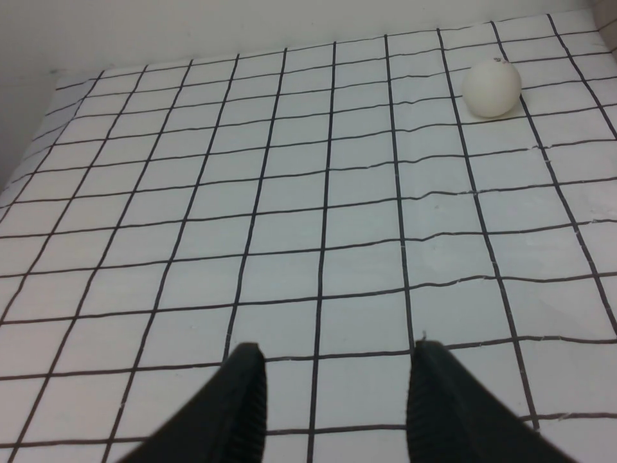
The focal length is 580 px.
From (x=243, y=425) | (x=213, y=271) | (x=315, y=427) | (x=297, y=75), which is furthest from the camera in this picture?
(x=297, y=75)

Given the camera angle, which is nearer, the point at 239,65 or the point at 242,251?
the point at 242,251

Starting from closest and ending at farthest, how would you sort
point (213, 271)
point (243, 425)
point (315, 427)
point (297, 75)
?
1. point (243, 425)
2. point (315, 427)
3. point (213, 271)
4. point (297, 75)

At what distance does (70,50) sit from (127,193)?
23.0cm

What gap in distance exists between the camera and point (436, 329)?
26.8cm

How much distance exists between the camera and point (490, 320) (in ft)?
0.876

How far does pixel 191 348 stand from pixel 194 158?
17.6 centimetres

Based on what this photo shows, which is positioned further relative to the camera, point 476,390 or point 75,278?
point 75,278

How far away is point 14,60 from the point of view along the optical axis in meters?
0.554

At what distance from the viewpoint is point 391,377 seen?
0.842ft

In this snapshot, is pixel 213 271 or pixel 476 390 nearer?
pixel 476 390

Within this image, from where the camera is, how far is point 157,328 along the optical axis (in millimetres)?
296

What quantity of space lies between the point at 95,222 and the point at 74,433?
155 mm

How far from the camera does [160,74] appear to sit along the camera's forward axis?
1.751 feet

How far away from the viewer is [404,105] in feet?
1.448

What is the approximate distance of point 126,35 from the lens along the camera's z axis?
53.9 centimetres

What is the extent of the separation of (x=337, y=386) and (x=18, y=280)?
202 mm

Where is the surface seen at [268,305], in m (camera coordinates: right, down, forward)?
(-0.020, 0.038, 0.299)

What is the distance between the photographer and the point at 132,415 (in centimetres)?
25.9

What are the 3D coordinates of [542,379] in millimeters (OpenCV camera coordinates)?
(98, 62, 240)

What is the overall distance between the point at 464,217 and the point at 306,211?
9.4 cm

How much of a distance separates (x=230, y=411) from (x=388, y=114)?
0.375 meters

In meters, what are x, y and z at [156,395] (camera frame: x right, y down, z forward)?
(-0.069, 0.075, 0.265)
